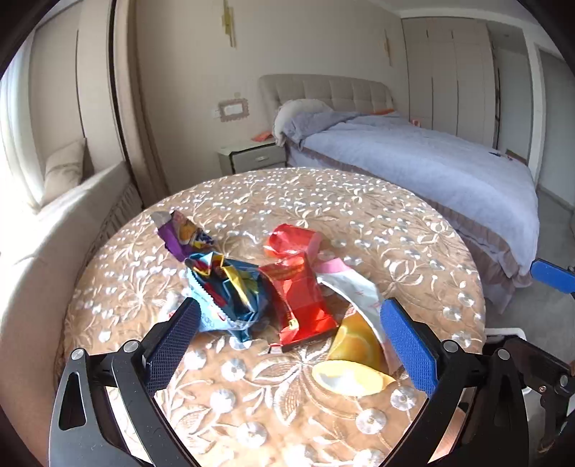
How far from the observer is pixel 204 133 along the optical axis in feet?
5.43

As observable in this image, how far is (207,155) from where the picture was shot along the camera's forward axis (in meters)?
1.76

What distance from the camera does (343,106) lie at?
81.06 inches

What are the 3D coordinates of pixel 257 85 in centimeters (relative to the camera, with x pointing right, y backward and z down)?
(-28.9, -165.0, -142.4)

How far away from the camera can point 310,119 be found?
1.56 metres

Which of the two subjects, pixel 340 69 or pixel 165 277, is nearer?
pixel 165 277

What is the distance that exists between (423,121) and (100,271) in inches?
156.37

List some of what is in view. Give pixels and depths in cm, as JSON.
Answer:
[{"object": "wrappers", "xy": [288, 287], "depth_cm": 20.5}, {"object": "embroidered cloth", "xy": [359, 223], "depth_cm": 37.2}]

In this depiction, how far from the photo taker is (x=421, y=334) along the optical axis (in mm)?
72

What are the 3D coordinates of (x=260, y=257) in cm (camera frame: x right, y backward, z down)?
(-4.1, -32.1, 2.4)

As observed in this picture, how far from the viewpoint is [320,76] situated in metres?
1.83

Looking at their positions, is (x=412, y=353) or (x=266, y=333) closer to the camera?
(x=412, y=353)

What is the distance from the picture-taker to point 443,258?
271 millimetres

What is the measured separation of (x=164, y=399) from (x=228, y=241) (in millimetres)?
263

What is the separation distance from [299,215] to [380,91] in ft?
9.52

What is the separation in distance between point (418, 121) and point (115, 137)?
3816 millimetres

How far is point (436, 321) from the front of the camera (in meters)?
0.19

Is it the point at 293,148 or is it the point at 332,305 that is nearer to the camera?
the point at 332,305
